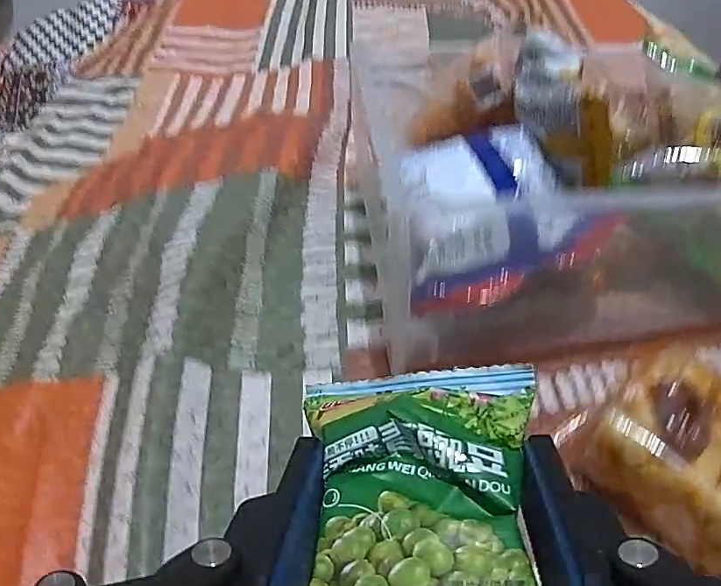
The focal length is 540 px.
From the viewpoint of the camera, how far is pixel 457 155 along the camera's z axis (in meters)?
0.208

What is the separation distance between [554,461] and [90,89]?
560 mm

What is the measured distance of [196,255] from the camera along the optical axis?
0.242 metres

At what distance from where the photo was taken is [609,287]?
7.24 inches

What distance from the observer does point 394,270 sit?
0.552 ft

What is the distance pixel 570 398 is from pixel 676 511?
0.212 feet

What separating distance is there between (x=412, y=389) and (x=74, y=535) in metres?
0.139

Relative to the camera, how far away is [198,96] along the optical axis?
19.73 inches

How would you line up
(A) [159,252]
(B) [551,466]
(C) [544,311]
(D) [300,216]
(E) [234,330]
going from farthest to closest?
(D) [300,216] → (A) [159,252] → (E) [234,330] → (C) [544,311] → (B) [551,466]

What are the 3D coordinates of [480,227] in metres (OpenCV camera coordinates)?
(0.035, -0.020, 0.155)

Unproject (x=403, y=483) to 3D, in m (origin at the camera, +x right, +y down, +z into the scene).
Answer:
(0.008, 0.039, 0.105)

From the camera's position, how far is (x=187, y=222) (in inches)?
10.34

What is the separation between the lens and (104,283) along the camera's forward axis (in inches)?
9.74

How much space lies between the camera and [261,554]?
0.080 metres

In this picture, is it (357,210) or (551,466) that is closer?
(551,466)

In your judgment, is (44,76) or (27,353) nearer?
(27,353)

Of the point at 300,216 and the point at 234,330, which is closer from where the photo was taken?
the point at 234,330

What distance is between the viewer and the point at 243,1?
0.604 meters

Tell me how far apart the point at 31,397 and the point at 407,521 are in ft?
0.624

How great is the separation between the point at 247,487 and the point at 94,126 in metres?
0.417

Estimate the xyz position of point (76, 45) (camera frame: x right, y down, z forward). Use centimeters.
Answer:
(-52.0, -43.9, 79.6)

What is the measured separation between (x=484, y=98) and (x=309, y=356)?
0.465 feet

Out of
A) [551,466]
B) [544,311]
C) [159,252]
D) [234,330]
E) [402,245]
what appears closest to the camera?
[551,466]
